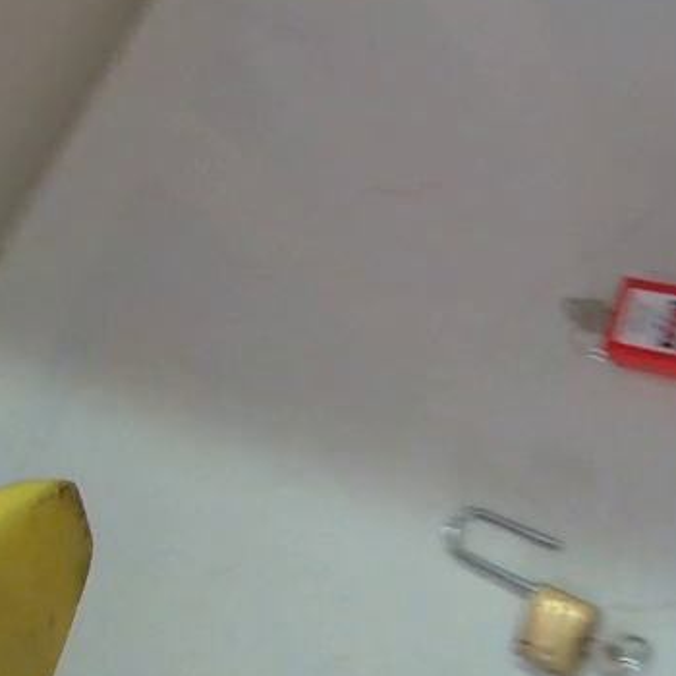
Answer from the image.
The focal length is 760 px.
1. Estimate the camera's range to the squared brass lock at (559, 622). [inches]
12.0 in.
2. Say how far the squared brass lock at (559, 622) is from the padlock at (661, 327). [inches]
5.1 in.
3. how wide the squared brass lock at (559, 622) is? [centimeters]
2.7 cm.
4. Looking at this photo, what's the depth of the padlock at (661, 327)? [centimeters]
33.6 cm.
